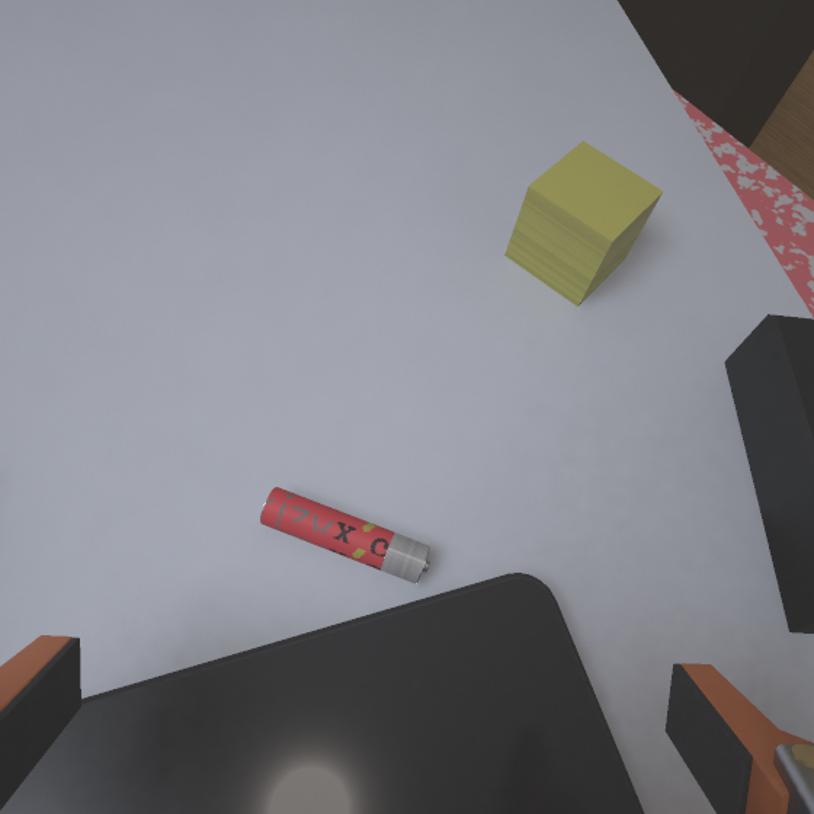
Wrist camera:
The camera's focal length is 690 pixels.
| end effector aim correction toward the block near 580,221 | right by 6.0 cm; up by 9.0 cm |
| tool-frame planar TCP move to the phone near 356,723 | left by 0.6 cm; down by 2.9 cm |
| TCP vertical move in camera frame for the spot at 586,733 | down |
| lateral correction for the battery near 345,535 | left by 1.0 cm |
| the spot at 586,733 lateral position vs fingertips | right by 4.7 cm |
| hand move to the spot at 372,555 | left by 0.3 cm; up by 0.2 cm; forward by 5.7 cm |
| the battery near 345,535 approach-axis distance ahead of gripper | 5.9 cm |
